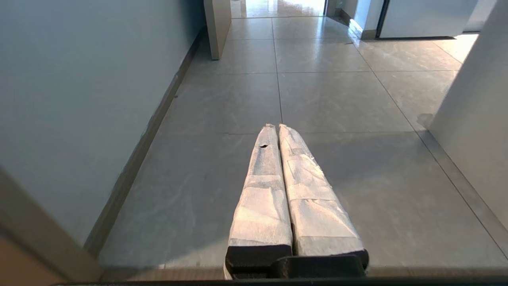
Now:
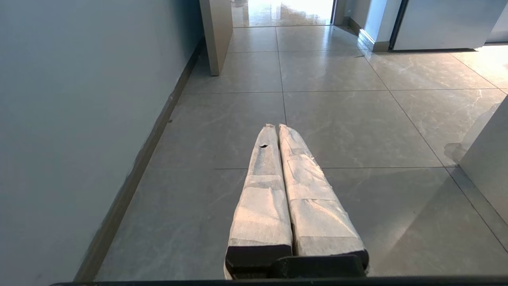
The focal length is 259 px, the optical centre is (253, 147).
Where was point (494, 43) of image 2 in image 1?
[471, 32]
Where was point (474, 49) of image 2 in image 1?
[453, 37]
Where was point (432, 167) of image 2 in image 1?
[406, 131]
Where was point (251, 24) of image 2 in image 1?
[248, 15]
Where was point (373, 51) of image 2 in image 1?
[361, 38]
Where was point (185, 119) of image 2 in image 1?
[189, 95]
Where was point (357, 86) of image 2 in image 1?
[345, 68]
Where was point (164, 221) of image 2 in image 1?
[174, 172]
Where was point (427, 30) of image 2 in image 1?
[410, 19]
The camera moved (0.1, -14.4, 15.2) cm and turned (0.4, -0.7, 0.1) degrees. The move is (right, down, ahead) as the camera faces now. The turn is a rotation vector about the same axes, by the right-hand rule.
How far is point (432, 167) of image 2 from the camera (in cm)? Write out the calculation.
Match in image 1: (406, 131)
Lens distortion: small
Without the rotation = (406, 131) rotated by (-0.4, 0.7, -0.1) degrees = (410, 132)
Parallax in y = 132 - 167 = -35 px
Pixels from centre = 132 - 147 = -15 px
Depth = (focal length * move down - pixels from centre * move ahead) / parallax = (259 * (-14.4) - (-15) * 15.2) / (-35) = (-3729.6 - (-228)) / (-35) = -3501.6 / (-35) = 100.0 cm
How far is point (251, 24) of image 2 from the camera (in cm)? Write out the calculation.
Match in image 1: (248, 15)
Lens distortion: small
Without the rotation = (248, 15) rotated by (-0.4, 0.7, -0.1) degrees = (251, 17)
Parallax in y = 17 - 24 = -7 px, too small to triangulate
Depth by eye ~ 253.8 cm
